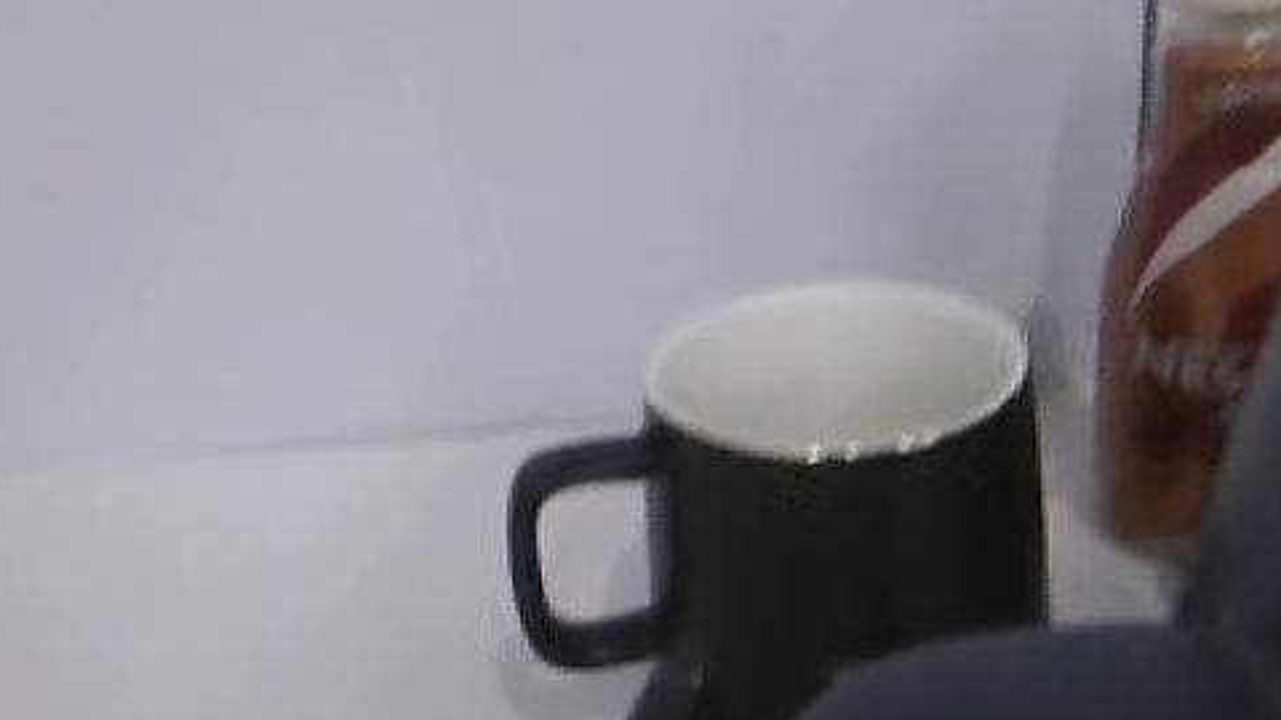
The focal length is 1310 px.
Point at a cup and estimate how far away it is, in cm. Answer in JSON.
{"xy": [833, 454], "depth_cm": 23.6}
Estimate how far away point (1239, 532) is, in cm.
8.4
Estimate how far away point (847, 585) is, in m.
0.245
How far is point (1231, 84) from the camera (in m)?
0.295
